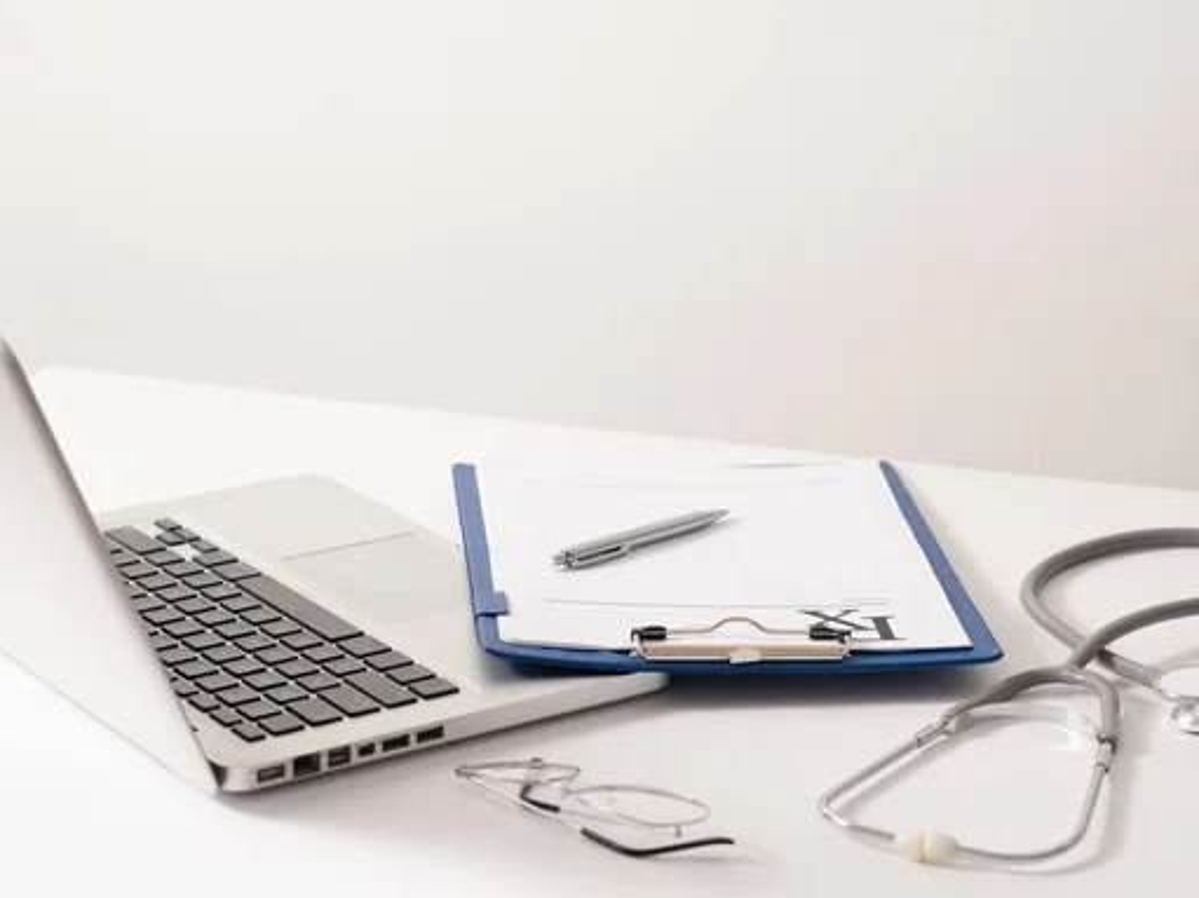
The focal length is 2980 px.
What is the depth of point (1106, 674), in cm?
131.9
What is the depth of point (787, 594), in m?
1.354
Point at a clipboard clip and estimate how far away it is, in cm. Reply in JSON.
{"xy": [740, 650], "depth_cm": 127.4}
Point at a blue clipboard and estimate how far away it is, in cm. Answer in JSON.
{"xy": [627, 660], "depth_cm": 128.0}
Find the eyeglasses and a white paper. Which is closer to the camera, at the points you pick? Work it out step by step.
Eyeglasses: pixel (597, 805), depth ≈ 117.7 cm
White paper: pixel (714, 566), depth ≈ 139.2 cm
Compare the depths: 117.7 < 139.2
Closer: eyeglasses
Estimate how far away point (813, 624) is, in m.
1.314
